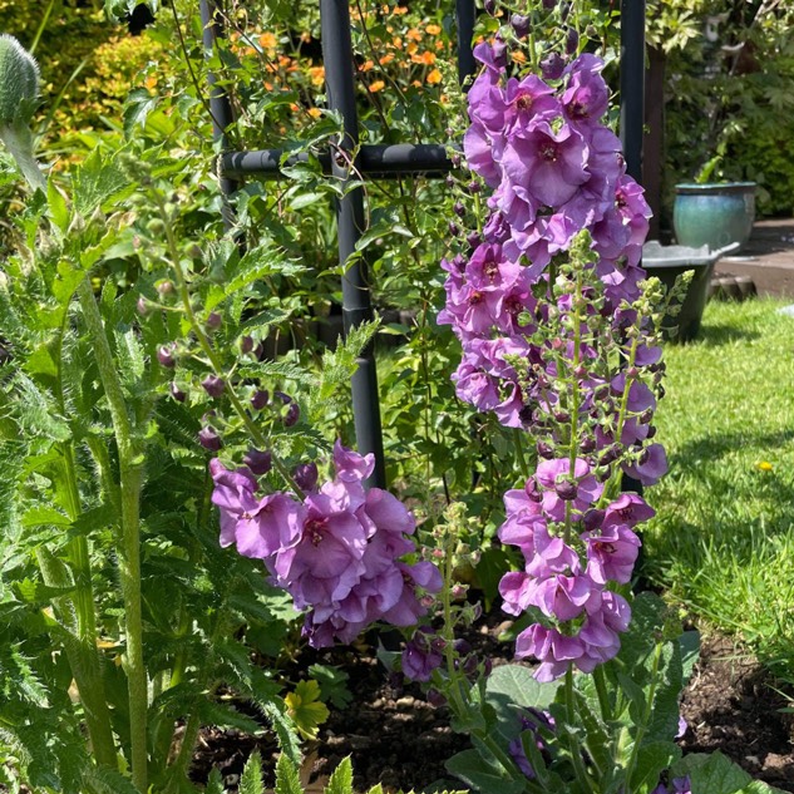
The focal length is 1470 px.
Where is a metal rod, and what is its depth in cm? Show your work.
Position in the image: (365, 162)
Edges: (220, 164), (448, 157)
Apparent span = sqrt((448 - 220)^2 + (164 - 157)^2) = 228 px
Actual span ≈ 37.6 cm
Depth = focal length * actual span / apparent span = 1470 * 37.6 / 228 = 242.4 cm
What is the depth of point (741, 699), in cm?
250.1
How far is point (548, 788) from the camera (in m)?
2.192
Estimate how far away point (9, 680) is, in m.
1.957
